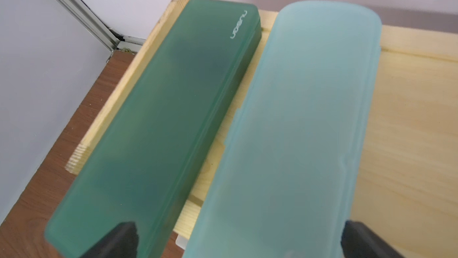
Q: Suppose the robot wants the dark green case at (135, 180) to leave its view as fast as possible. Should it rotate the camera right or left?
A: Right
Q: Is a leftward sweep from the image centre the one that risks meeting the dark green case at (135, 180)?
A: Yes
